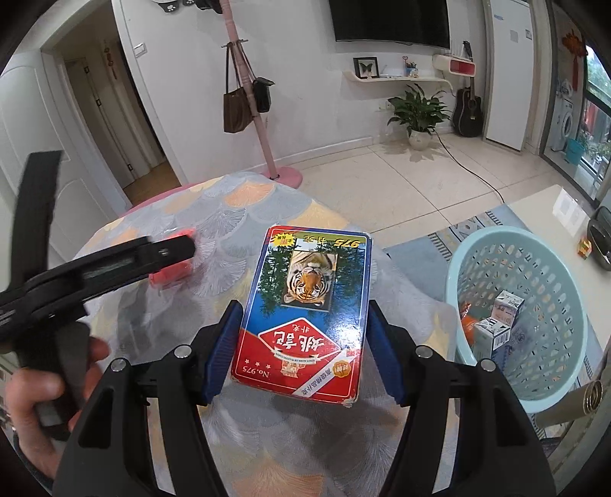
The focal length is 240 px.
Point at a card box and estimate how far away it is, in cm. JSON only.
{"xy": [305, 306], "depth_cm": 10.4}
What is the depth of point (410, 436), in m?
0.040
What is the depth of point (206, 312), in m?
0.167
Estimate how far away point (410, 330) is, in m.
0.129
